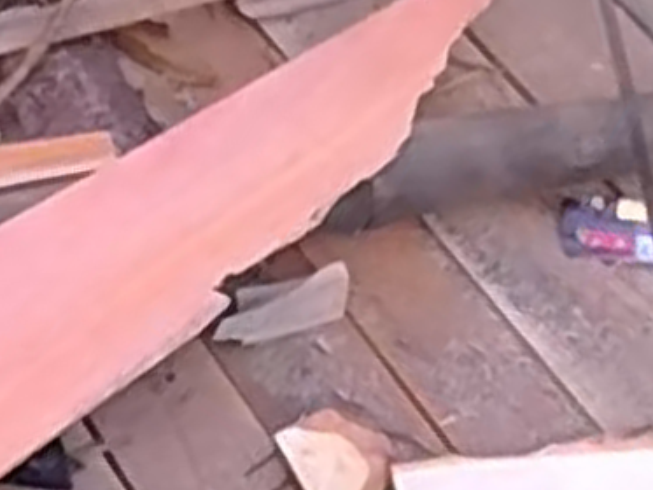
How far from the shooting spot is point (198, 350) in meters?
0.91

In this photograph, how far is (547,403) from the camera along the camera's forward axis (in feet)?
2.95

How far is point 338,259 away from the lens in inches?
35.95

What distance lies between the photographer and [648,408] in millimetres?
894

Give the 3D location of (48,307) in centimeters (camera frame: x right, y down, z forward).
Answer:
(-15.7, 3.5, 79.1)

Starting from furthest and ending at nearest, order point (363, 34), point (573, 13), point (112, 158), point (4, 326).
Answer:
1. point (573, 13)
2. point (363, 34)
3. point (112, 158)
4. point (4, 326)

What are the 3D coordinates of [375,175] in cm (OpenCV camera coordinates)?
(3.2, -4.4, 88.9)

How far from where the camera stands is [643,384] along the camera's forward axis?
2.967ft

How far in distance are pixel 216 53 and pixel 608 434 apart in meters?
0.42

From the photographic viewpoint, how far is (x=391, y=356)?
36.14 inches

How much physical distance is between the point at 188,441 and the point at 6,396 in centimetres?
15.5

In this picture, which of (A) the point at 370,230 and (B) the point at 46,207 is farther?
(A) the point at 370,230

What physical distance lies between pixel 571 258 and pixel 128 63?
1.152ft

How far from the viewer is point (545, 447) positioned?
870 mm

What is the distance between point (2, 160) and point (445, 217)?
302 millimetres

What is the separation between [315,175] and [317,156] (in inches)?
0.69

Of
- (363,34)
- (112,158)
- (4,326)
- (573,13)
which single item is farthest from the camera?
(573,13)

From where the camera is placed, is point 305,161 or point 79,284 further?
point 305,161

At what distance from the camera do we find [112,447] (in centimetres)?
86.1

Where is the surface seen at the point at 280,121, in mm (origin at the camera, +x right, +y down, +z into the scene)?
(-29, -80, 907)

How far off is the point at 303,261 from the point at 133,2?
235 mm

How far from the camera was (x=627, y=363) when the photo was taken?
915 mm
